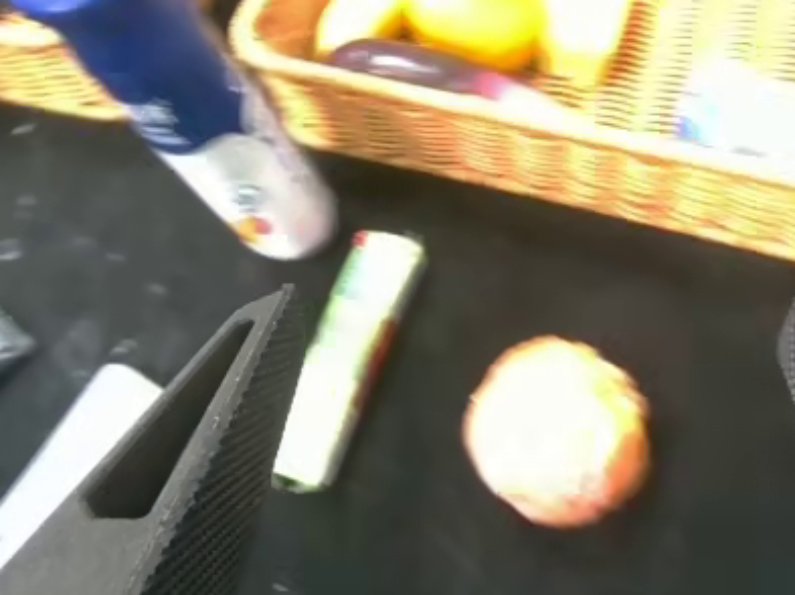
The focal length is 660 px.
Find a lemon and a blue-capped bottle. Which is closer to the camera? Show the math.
Lemon: at (472, 13), depth ≈ 32.0 cm
Blue-capped bottle: at (130, 25), depth ≈ 20.6 cm
Compare the depths: 20.6 < 32.0
Closer to the camera: blue-capped bottle
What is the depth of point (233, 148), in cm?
26.7
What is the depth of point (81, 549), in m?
0.07
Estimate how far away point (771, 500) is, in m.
0.29
